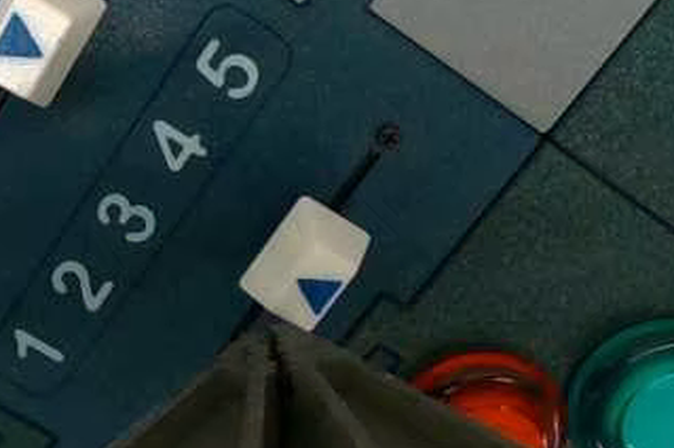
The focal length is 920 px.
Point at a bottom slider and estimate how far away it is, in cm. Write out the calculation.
Position in the image: (303, 263)
Endpoints: (271, 312), (342, 217)
Size in the image = sqrt((342 - 271)**2 + (312 - 217)**2) = 119 px
Physical size ~ 1.9 cm
Distance = focal length * physical size / size in the image = 920 * 1.9 / 119 = 14.7 cm
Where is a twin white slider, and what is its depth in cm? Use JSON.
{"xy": [36, 30], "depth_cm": 12.8}
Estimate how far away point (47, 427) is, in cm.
16.8
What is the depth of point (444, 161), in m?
0.151
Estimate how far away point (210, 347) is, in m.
0.162
